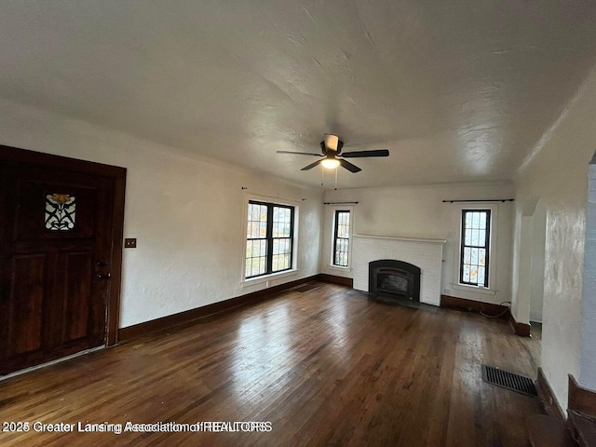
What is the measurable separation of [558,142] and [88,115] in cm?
448

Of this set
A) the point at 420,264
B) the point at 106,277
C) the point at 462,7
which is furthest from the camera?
the point at 420,264

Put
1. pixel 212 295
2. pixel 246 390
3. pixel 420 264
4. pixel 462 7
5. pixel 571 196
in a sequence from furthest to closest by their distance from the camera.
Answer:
pixel 420 264 → pixel 212 295 → pixel 246 390 → pixel 571 196 → pixel 462 7

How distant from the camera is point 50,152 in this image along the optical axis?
8.79 ft

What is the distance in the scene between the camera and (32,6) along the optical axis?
49.8 inches

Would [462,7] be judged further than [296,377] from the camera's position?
No

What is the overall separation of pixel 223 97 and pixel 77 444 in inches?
108

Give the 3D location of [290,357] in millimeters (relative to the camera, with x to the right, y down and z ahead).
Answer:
(-94, 1590, 3082)

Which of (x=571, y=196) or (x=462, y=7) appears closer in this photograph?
(x=462, y=7)

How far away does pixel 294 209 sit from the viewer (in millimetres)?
6391

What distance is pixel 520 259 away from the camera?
13.0 feet

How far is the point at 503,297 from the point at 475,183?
2.24 meters

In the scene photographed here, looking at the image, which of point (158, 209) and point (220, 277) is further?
point (220, 277)

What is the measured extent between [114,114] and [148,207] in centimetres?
129

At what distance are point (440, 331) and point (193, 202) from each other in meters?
4.36

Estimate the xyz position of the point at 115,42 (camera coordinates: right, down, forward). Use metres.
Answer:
(-1.06, -1.05, 1.50)

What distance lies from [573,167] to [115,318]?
477 cm

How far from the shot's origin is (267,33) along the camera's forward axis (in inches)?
54.9

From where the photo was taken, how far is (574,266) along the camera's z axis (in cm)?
183

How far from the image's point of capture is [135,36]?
1.45 m

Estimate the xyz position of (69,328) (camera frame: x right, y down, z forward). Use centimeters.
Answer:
(-252, 115, 286)

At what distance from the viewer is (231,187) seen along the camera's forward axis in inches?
182

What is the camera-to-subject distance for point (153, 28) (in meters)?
1.38
